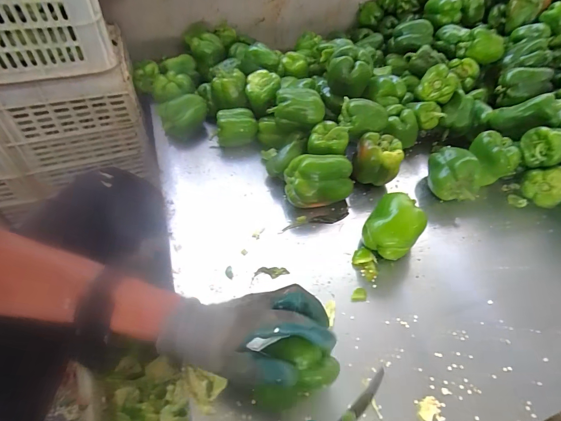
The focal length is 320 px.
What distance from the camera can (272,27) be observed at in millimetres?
1010

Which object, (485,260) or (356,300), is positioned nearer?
(356,300)

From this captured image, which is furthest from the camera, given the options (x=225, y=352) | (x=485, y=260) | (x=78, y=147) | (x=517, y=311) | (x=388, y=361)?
(x=78, y=147)

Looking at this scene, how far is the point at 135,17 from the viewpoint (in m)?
1.007

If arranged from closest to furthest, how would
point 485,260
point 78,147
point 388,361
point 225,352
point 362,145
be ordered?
point 225,352 → point 388,361 → point 485,260 → point 362,145 → point 78,147

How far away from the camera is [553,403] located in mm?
397

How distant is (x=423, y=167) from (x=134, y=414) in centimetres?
71.4

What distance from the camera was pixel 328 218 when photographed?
60.5cm

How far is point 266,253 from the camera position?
550mm

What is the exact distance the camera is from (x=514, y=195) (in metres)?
0.658

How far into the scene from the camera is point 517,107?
2.186ft

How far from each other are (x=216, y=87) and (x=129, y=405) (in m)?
0.625

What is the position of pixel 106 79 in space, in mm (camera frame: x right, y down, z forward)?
(-370, -282, 709)

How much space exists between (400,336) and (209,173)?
470 mm

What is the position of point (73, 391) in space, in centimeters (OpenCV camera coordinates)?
(-46.4, 40.7, 74.9)

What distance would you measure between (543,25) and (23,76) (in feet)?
3.987

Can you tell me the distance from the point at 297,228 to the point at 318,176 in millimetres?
102

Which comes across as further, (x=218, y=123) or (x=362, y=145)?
(x=218, y=123)

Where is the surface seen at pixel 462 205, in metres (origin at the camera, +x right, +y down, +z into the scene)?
(0.377, -0.010, 0.649)

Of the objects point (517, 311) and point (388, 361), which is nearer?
point (388, 361)

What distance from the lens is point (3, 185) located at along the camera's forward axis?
0.788m

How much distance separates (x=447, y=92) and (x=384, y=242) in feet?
1.493

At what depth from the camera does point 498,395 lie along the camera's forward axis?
0.403 m
